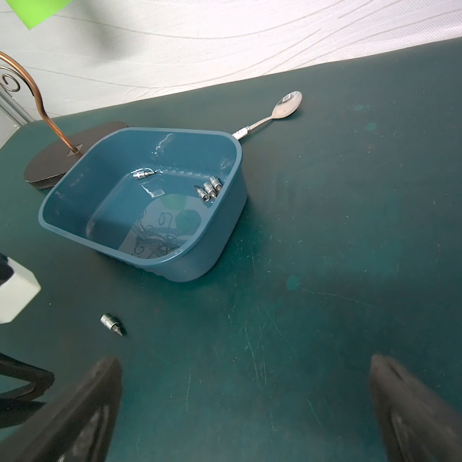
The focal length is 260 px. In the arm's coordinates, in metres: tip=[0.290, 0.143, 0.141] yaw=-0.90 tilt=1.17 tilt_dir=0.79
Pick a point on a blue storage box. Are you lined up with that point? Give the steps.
Blue storage box: pixel (146, 220)
Going straight down, the gripper lands at: (285, 417)
Error right in the image ≈ -0.163 m
Error up in the image ≈ 0.207 m
Image right, in the arm's axes = (cos(yaw), sin(yaw)) = (cos(-0.90), sin(-0.90)) = (0.622, -0.783)
Image up, in the arm's axes = (-sin(yaw), cos(yaw)) = (0.783, 0.622)
Move = error right * image right + error up * image up = -0.163 * (0.622, -0.783) + 0.207 * (0.783, 0.622) = (0.061, 0.256) m
Goal = tip + move = (0.290, 0.143) + (0.061, 0.256) = (0.351, 0.399) m
Length of the move = sqrt(0.061^2 + 0.256^2) = 0.263 m
Lined up (within 0.02 m)? 0.263 >= 0.02, so no
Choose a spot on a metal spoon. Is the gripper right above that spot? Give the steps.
Metal spoon: pixel (288, 104)
Going straight down, the gripper lands at: (285, 417)
Error right in the image ≈ 0.047 m
Error up in the image ≈ 0.366 m
Image right, in the arm's axes = (cos(yaw), sin(yaw)) = (cos(-0.90), sin(-0.90)) = (0.622, -0.783)
Image up, in the arm's axes = (-sin(yaw), cos(yaw)) = (0.783, 0.622)
Move = error right * image right + error up * image up = 0.047 * (0.622, -0.783) + 0.366 * (0.783, 0.622) = (0.316, 0.191) m
Goal = tip + move = (0.290, 0.143) + (0.316, 0.191) = (0.606, 0.334) m
Length of the move = sqrt(0.316^2 + 0.191^2) = 0.369 m
Lined up (within 0.02 m)? 0.369 >= 0.02, so no
